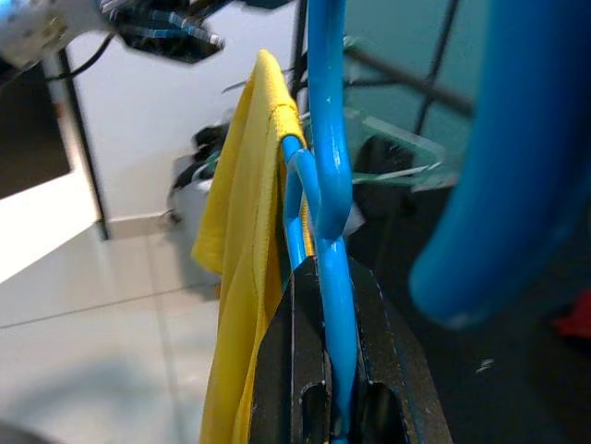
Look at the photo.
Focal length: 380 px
### What distance separates the spot at <351, 372> from the camera?
approximately 6.9 cm

### Estimate how far from the lens the spot at <289, 304> is.
approximately 7.8 cm

### Depth to the spot at <345, 178>, please.
approximately 7.5 cm

### Depth estimate for the spot at <545, 126>, please.
approximately 7.1 cm

